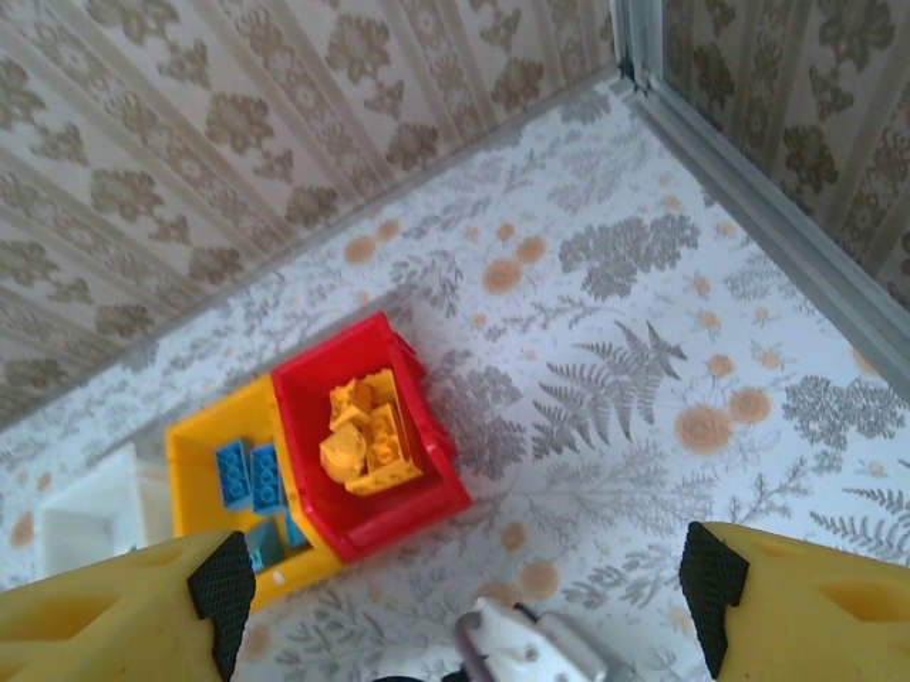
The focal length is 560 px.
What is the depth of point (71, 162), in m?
0.522
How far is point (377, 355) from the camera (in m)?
0.519
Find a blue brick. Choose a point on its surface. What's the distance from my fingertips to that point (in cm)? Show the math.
Where the fingertips would meet: at (466, 551), depth ≈ 9.3 cm
Blue brick: at (229, 455), depth ≈ 54.8 cm
Forward = object depth - fingertip depth = 54.8 - 9.3 = 45.5 cm
Right of the fingertips ≈ -22.9 cm
Down from the fingertips ≈ 7.8 cm
Total distance = √(forward² + right² + down²) = √(45.5² + (-22.9)² + 7.8²) = 51.5 cm
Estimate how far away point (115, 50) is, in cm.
46.5
